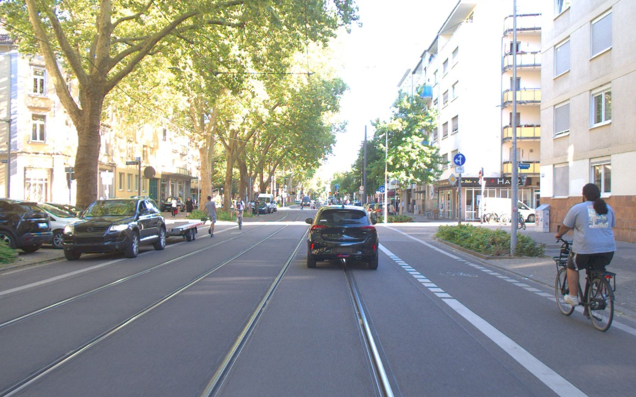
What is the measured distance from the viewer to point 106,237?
54.1 ft

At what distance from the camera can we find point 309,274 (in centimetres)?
1292

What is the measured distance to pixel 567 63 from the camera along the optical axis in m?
27.5

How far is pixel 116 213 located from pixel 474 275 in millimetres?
12053

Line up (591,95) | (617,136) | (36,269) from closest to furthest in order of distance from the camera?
(36,269), (617,136), (591,95)

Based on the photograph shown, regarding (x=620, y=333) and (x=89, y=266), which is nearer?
(x=620, y=333)

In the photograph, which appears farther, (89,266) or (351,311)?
(89,266)

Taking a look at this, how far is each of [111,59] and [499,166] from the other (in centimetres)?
3250

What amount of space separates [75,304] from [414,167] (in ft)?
130

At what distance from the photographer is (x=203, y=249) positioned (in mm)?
19737

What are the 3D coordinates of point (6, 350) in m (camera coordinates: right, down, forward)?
(-3.23, 1.51, 6.33)

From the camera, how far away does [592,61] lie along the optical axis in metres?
24.8

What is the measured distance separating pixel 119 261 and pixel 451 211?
131 ft

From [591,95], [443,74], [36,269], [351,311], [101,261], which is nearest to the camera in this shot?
[351,311]

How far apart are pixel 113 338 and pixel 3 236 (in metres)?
12.7

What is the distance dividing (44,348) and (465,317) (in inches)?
209

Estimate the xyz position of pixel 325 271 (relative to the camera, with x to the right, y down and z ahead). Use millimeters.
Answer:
(161, 1561, 13376)

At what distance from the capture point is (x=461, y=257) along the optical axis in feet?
61.7

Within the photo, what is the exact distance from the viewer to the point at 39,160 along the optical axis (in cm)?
4699

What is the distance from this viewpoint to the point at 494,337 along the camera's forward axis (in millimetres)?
7125

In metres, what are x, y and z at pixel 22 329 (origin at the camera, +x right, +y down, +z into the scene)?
(-3.56, 1.51, 7.37)

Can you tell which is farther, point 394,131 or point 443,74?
point 443,74

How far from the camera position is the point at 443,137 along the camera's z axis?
186ft
